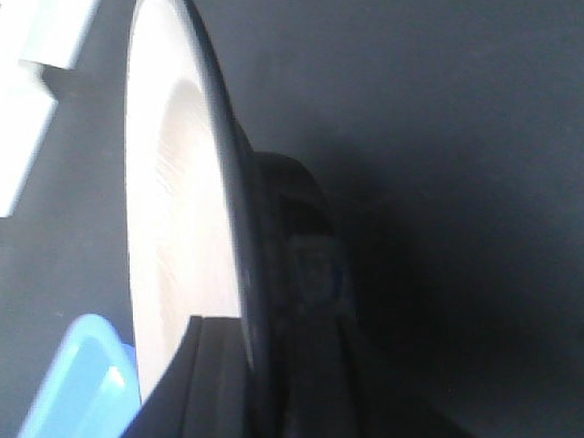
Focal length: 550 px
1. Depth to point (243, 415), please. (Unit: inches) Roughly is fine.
3 inches
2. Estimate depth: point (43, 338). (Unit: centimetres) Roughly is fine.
48 centimetres
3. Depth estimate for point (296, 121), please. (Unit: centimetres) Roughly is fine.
26 centimetres
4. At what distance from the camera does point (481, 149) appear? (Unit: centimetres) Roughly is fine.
20 centimetres
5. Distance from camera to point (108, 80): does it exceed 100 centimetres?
no
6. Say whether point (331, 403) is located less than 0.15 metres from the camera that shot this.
yes
